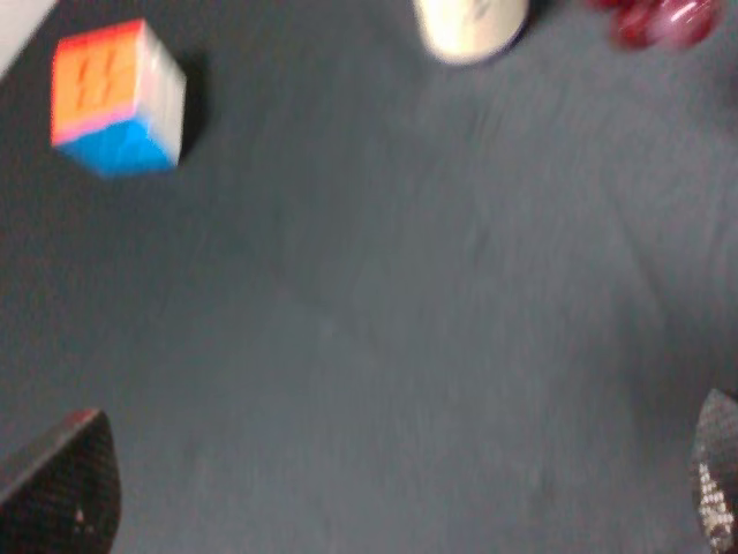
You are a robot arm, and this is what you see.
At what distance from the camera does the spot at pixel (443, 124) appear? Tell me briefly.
The spot at pixel (443, 124) appears at a camera distance of 16.9 in.
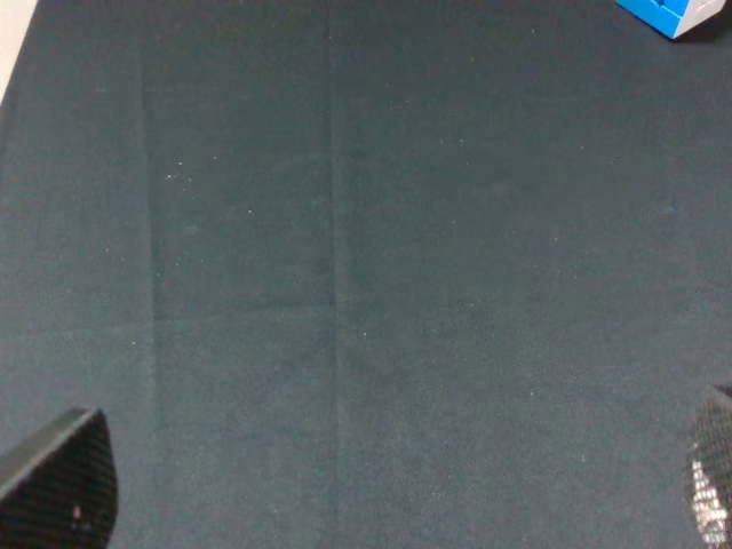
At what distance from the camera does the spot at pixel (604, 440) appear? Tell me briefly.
The spot at pixel (604, 440) appears at a camera distance of 13.9 in.
